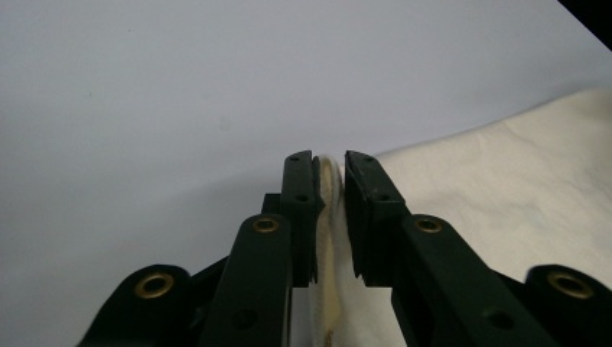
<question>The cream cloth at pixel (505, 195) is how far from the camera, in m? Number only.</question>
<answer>0.19</answer>
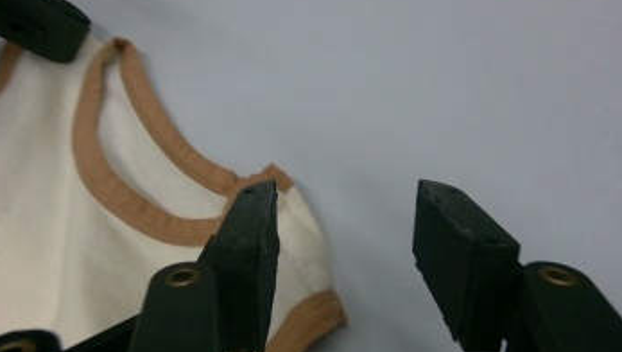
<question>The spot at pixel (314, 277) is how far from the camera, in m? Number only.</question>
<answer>0.15</answer>
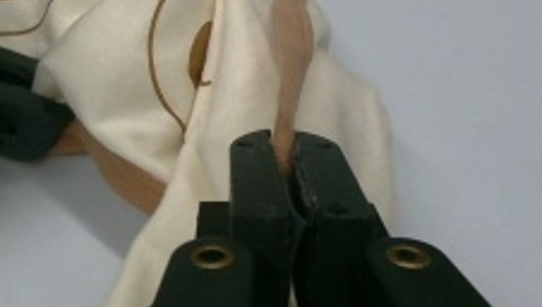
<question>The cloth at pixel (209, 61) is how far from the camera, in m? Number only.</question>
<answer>0.14</answer>
